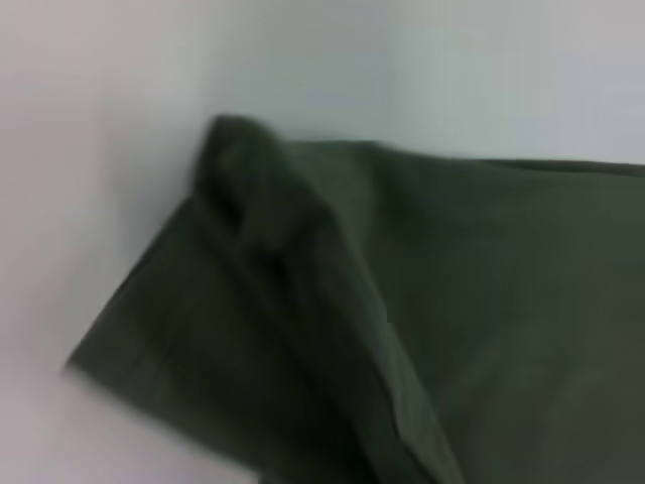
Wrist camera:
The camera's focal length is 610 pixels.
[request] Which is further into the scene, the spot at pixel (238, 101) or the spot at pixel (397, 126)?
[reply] spot at pixel (397, 126)
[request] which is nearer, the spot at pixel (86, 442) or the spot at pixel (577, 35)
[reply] spot at pixel (86, 442)
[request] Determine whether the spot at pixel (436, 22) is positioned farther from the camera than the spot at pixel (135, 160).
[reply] Yep.
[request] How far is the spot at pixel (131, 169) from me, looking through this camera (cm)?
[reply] 23.6
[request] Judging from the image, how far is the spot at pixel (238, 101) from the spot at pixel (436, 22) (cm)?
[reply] 14.0
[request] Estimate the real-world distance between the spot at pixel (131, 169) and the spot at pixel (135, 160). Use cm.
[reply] 0.4
